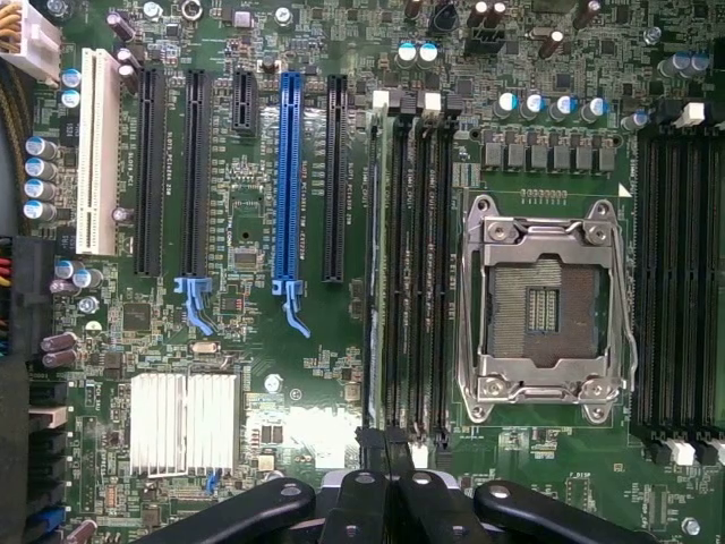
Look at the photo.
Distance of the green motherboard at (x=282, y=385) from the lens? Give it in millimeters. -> Estimated at 203 millimeters.
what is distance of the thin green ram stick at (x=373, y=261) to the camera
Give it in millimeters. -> The depth is 204 millimeters.
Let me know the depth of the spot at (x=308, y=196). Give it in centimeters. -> It's roughly 20.4 centimeters from the lens.
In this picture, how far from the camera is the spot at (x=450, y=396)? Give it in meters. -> Somewhere near 0.205 meters.
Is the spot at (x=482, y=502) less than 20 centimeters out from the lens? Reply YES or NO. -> YES
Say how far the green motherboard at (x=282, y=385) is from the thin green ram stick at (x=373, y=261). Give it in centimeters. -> Straight line: 7.0 centimeters.
